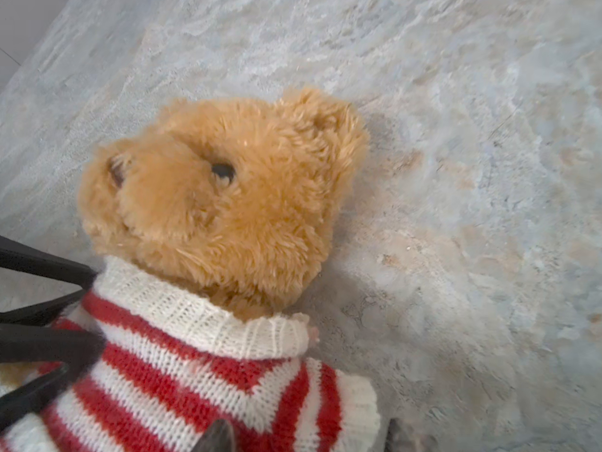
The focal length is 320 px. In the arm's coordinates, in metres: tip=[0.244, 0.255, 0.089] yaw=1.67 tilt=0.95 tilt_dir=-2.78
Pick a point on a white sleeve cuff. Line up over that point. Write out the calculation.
White sleeve cuff: pixel (357, 406)
Going straight down, the gripper lands at: (306, 437)
Error right in the image ≈ 0.013 m
Error up in the image ≈ 0.008 m
Image right, in the arm's axes = (cos(yaw), sin(yaw)) = (cos(1.67), sin(1.67)) = (-0.099, 0.995)
Image up, in the arm's axes = (-sin(yaw), cos(yaw)) = (-0.995, -0.099)
Move = error right × image right + error up × image up = 0.013 × (-0.099, 0.995) + 0.008 × (-0.995, -0.099) = (-0.009, 0.012) m
New position = tip + move = (0.244, 0.255) + (-0.009, 0.012) = (0.235, 0.267) m
Length of the move = √((-0.009)² + 0.012²) = 0.015 m
Lined up already (within 0.02 m)? 0.015 < 0.02, so yes
